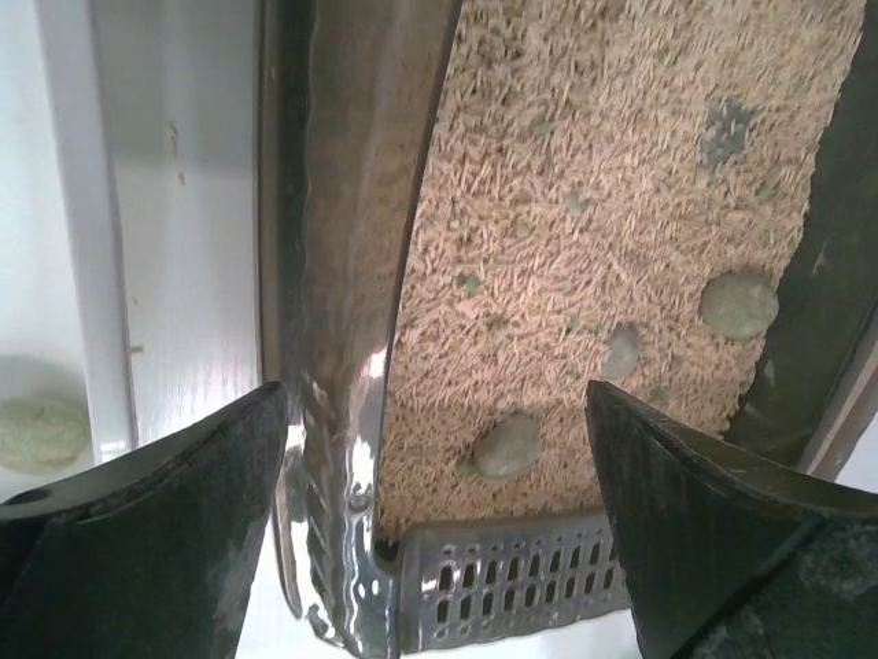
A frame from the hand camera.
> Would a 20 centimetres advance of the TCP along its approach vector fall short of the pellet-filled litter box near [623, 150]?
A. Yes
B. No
B. No
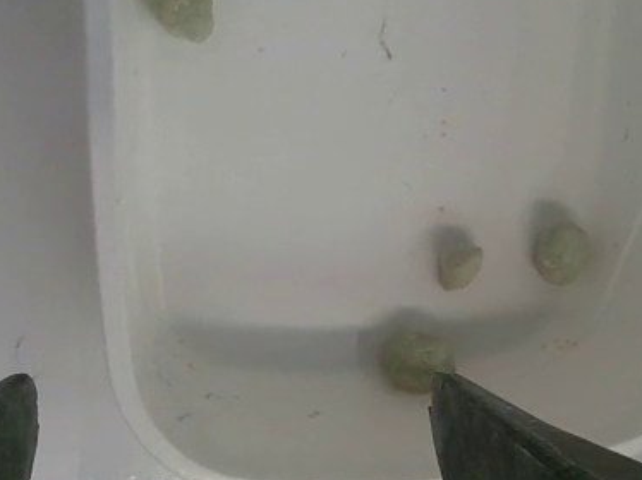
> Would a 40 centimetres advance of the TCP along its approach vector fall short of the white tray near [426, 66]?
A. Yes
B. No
B. No
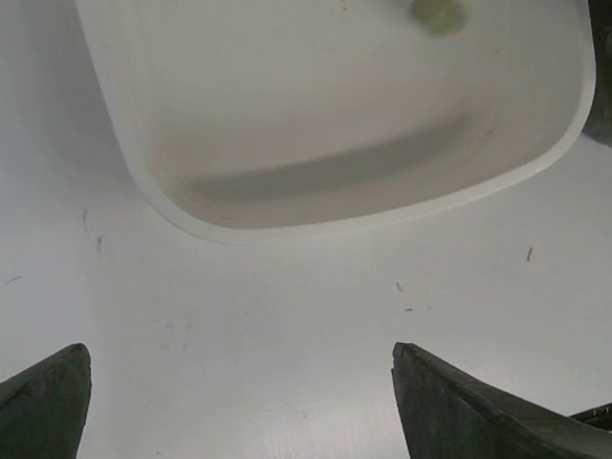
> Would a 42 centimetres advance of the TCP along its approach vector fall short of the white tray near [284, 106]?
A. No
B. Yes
A. No
